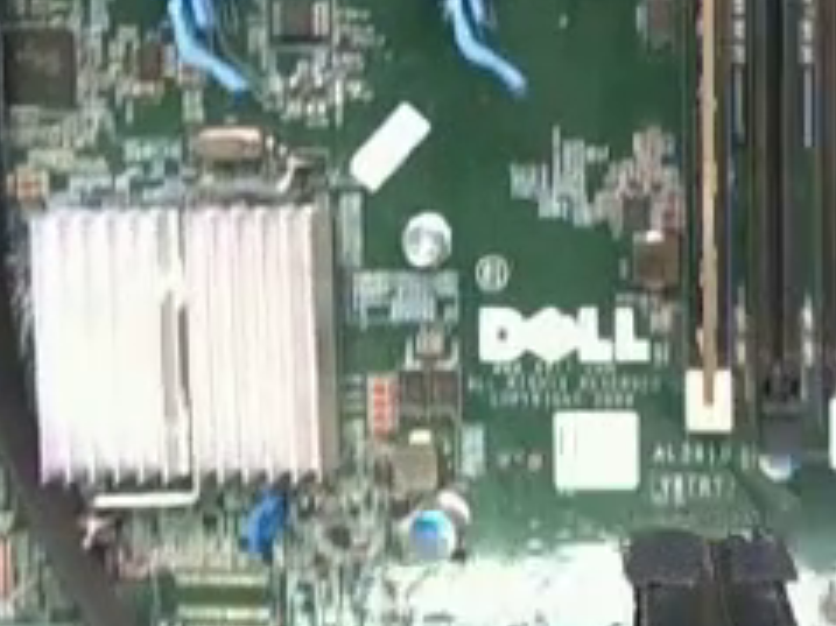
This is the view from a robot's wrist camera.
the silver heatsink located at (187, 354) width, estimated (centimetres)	4
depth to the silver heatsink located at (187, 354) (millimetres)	210
